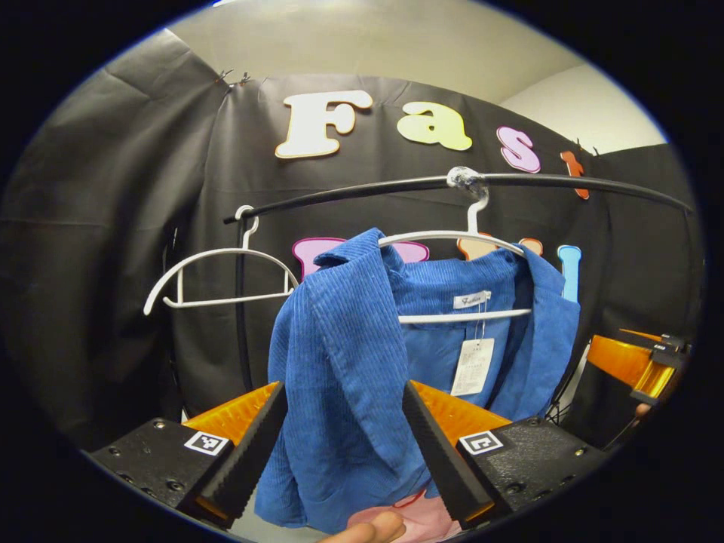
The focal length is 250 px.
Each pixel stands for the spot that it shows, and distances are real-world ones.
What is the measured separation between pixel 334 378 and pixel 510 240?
0.622 m

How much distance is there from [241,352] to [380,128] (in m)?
0.697

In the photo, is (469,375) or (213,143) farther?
(213,143)

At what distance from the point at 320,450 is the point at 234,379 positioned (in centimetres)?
47.2

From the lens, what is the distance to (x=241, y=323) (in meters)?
0.373

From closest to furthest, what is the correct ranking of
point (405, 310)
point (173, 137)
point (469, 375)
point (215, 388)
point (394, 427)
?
point (394, 427), point (405, 310), point (469, 375), point (173, 137), point (215, 388)

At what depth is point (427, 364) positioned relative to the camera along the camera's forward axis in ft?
0.811

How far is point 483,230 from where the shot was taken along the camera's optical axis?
0.566m

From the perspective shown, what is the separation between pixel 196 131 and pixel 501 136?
3.092 feet

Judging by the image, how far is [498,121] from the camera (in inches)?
23.17

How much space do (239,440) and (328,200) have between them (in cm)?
30.8

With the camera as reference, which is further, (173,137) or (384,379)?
(173,137)

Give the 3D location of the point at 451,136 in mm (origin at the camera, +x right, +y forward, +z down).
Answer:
(265, 562, -440)

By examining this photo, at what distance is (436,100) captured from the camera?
576 millimetres

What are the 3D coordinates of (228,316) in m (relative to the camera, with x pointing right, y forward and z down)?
(-0.324, 0.513, 0.124)

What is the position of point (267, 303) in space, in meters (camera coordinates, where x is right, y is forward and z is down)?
(-0.221, 0.529, 0.085)

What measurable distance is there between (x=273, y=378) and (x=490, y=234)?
23.99 inches

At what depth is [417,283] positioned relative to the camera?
0.238 m

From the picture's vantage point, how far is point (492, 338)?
0.823 feet

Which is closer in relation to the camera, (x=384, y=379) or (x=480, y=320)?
(x=384, y=379)

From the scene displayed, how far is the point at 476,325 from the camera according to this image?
0.250 m

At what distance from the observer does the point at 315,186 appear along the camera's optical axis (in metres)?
0.535

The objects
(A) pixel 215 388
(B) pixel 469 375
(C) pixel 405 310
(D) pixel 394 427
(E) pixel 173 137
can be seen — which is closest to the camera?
(D) pixel 394 427
